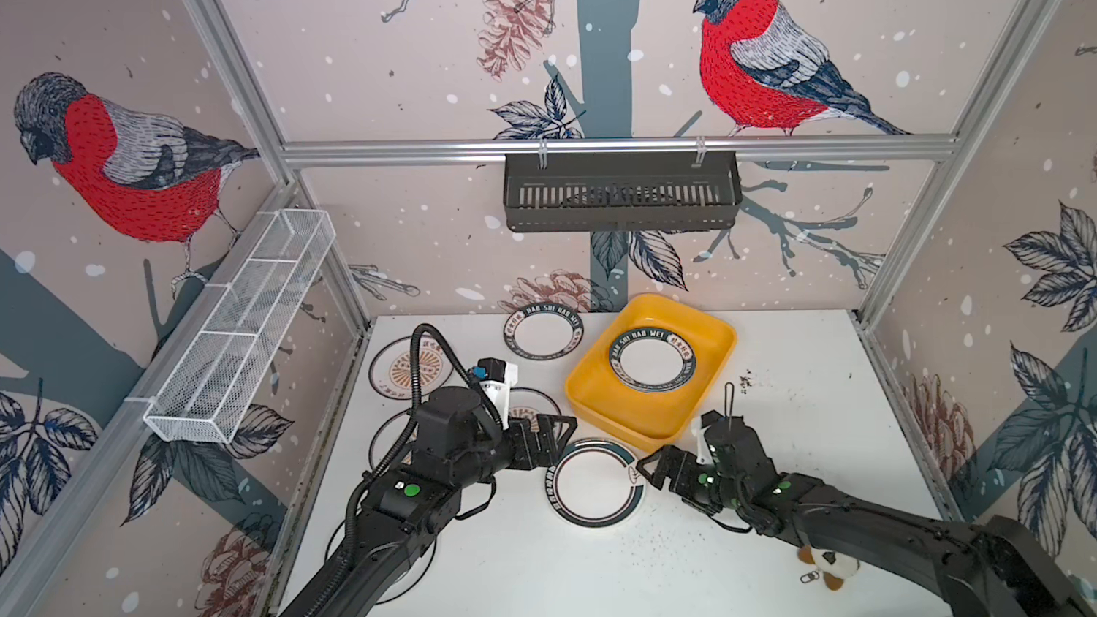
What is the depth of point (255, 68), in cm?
84.6
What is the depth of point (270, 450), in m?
0.941
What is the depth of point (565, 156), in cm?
92.2
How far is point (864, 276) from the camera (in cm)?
119.4
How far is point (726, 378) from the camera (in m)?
1.110
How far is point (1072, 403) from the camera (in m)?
0.725
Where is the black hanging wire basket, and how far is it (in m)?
(698, 191), 0.952 m
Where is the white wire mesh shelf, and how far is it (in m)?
(233, 325), 0.783 m
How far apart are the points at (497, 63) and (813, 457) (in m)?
0.877
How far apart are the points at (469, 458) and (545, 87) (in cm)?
64.2
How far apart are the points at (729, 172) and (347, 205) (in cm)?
73.6
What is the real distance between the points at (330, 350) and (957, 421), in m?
1.266
